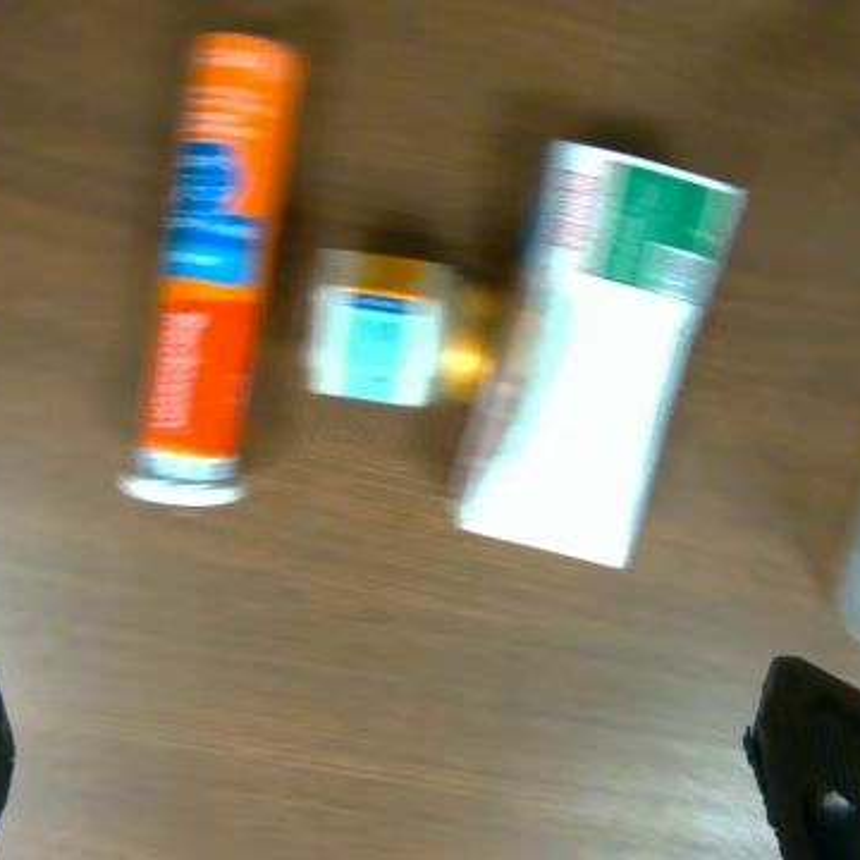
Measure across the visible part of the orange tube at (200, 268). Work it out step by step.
Actual size ≈ 3.2 cm
Opposite edges: (162, 262), (268, 279)
Size in pixels = √((268 - 162)² + (279 - 262)²) = 107 px
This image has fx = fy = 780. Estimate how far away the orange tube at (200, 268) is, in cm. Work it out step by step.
Depth = focal length · actual size / size in pixels = 780 · 3.2 / 107 = 23.3 cm
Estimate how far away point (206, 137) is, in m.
0.224
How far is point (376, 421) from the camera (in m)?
0.265
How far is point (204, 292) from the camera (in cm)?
22.8
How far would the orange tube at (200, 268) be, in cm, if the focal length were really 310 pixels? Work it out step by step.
Depth = focal length · actual size / size in pixels = 310 · 3.2 / 107 = 9.3 cm
